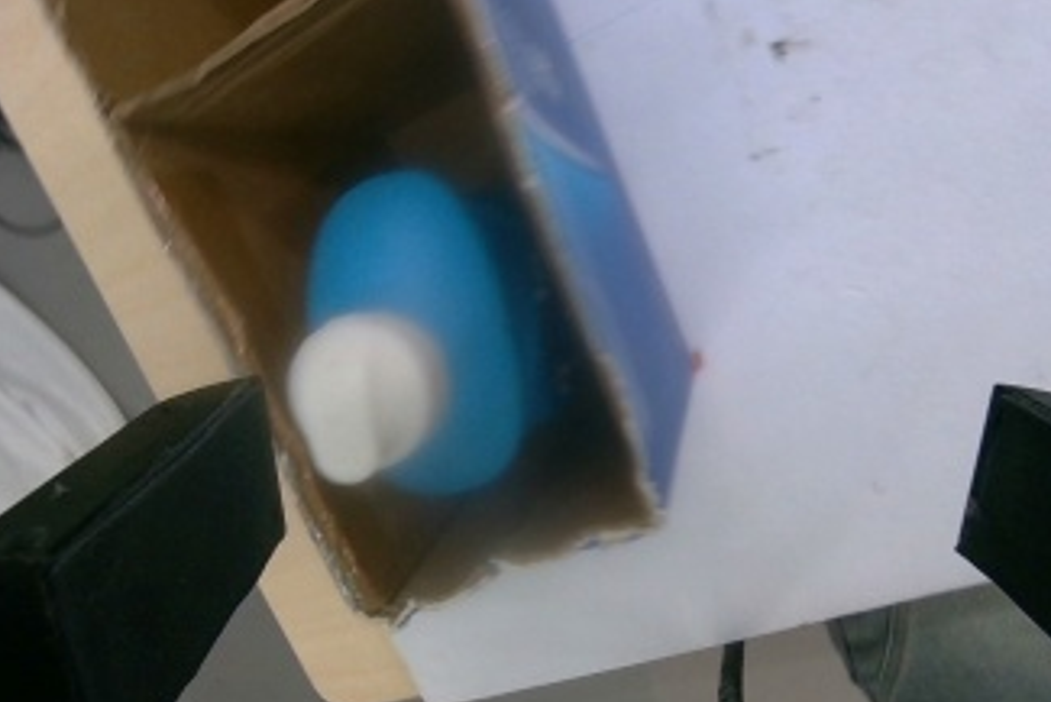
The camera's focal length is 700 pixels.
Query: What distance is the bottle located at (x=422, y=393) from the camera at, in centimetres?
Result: about 14.8 centimetres
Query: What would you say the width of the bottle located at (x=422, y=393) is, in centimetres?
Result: about 6.1 centimetres
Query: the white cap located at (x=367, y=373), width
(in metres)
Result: about 0.032 metres
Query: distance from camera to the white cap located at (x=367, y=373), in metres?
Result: about 0.143 metres
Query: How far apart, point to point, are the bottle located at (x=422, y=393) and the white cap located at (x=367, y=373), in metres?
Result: about 0.012 metres
